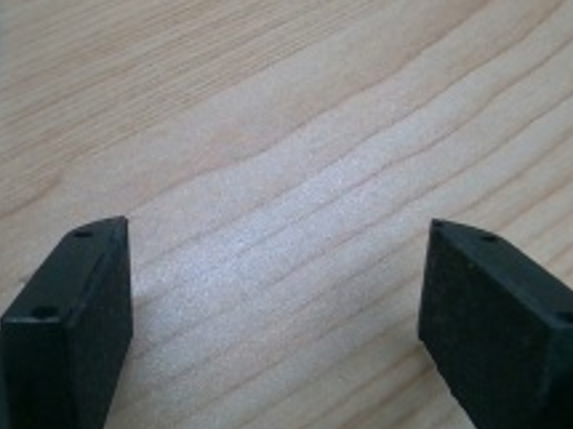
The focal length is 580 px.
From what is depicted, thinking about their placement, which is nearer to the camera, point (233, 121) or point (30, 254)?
point (30, 254)

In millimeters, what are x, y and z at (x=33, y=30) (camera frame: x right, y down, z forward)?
(-63, -46, 138)

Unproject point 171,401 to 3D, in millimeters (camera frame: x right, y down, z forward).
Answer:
(-20, 33, 98)

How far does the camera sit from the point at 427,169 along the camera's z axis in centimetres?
13.3

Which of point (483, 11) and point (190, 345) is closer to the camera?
point (190, 345)

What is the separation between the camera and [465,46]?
15.5 centimetres

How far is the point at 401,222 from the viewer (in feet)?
0.408

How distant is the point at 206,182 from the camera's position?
0.402 ft

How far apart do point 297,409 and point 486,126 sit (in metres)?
0.081

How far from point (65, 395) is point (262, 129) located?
0.081 metres

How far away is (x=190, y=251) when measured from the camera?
0.114 metres

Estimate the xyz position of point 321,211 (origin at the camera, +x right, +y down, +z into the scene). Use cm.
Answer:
(0.7, 0.0, 12.3)

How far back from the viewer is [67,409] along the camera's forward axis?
0.212 ft

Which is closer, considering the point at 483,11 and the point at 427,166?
the point at 427,166

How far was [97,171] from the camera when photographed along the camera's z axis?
0.120 meters

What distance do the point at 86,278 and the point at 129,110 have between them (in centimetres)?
6.8

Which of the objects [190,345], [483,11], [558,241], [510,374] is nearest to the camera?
[510,374]

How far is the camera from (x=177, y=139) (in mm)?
127

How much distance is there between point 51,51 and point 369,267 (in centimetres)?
9.1

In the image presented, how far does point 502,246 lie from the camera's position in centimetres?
8.6

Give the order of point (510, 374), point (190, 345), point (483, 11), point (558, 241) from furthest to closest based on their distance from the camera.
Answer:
point (483, 11) → point (558, 241) → point (190, 345) → point (510, 374)

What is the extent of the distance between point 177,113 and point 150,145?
1.1cm

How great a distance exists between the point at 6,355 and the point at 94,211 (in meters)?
0.056
